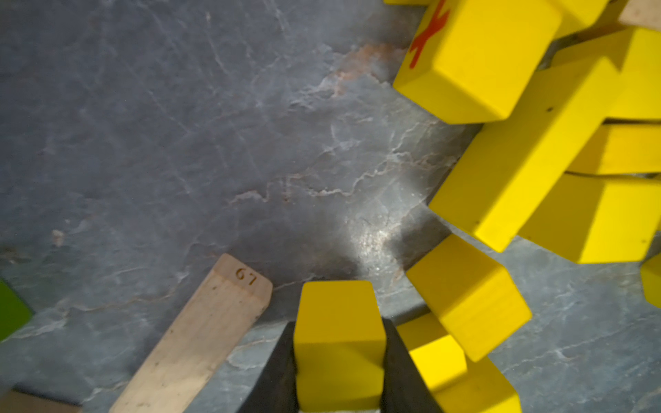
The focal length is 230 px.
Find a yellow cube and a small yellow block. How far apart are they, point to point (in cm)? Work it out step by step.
Yellow cube: pixel (341, 331), depth ~ 7.7 cm
Small yellow block: pixel (467, 288), depth ~ 8.5 cm
Offset across the image ~ 4.8 cm
Depth offset = 8.5 - 7.7 = 0.8 cm
Total distance = sqrt(offset across the image**2 + depth offset**2) = sqrt(4.8**2 + 0.8**2) = 4.9 cm
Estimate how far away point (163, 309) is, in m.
0.101
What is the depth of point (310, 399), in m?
0.078
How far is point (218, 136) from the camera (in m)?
0.086
